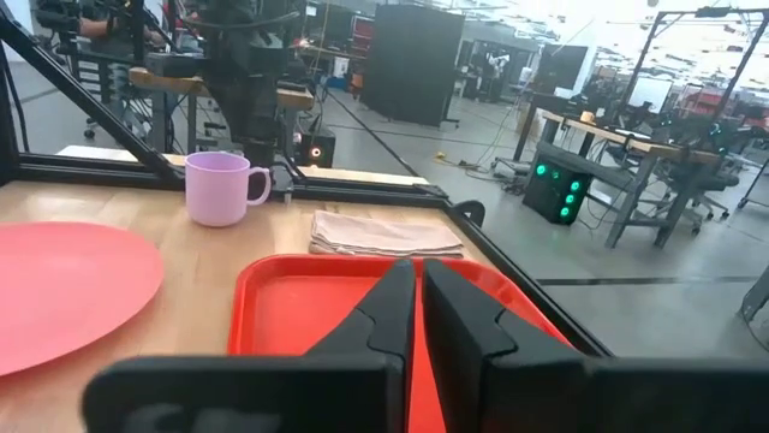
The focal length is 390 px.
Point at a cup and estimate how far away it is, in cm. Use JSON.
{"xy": [207, 203], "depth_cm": 53.5}
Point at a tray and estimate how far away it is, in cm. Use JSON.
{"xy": [300, 292], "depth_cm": 44.9}
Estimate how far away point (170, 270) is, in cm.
44.6
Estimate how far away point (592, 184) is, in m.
3.531
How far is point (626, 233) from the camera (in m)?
3.423
